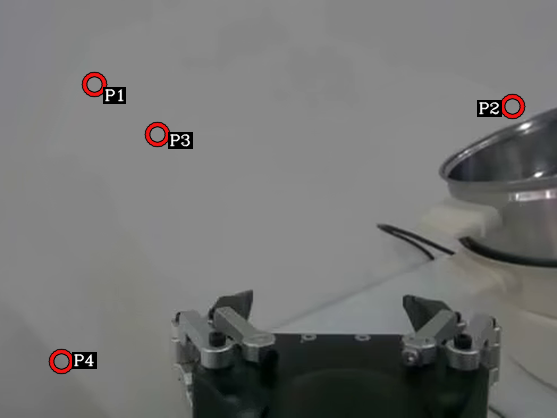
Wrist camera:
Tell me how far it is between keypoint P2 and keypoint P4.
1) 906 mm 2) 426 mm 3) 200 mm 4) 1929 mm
1
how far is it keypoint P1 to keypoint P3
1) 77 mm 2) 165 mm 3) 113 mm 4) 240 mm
3
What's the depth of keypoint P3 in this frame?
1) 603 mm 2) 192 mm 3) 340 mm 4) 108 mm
1
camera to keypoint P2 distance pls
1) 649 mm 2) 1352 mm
1
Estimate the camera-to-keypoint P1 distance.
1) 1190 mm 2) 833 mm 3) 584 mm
3
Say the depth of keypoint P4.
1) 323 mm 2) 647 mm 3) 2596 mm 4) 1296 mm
2
